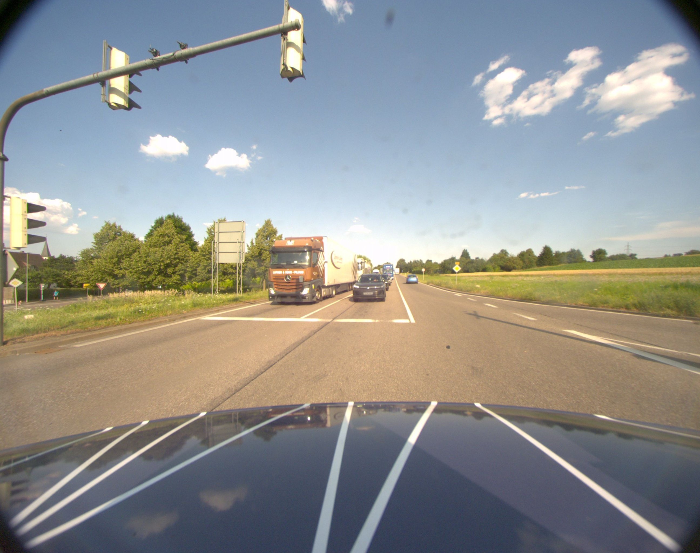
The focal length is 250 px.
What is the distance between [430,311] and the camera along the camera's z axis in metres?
10.6

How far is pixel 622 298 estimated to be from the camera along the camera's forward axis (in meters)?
11.5

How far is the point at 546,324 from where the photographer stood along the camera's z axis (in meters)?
7.84

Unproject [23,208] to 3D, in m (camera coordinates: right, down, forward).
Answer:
(-7.49, -1.62, 5.61)

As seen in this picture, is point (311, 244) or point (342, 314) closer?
point (342, 314)

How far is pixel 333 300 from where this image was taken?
16213 mm

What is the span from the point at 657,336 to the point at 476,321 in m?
4.04

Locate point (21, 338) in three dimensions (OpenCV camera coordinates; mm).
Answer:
(-8211, 1469, 6119)

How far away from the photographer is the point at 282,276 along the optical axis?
1269 centimetres

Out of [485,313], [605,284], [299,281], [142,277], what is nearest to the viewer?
[485,313]

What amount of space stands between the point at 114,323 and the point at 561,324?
14.4 metres

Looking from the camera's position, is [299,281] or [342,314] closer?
[342,314]

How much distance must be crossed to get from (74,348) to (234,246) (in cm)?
1145

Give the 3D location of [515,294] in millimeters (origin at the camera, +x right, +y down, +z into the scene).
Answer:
(9654, 933, 14495)

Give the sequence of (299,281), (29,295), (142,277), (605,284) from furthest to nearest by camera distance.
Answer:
(29,295)
(142,277)
(605,284)
(299,281)

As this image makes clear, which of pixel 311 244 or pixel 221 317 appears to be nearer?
pixel 221 317

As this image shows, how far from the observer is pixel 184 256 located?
2900cm

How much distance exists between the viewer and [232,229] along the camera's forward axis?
16724 millimetres

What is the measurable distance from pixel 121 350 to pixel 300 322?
15.6 feet

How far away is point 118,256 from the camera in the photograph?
1182 inches

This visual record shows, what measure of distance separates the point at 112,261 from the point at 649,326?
140ft

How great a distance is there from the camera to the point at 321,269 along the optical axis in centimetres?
1425

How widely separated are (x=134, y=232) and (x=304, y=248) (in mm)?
31024
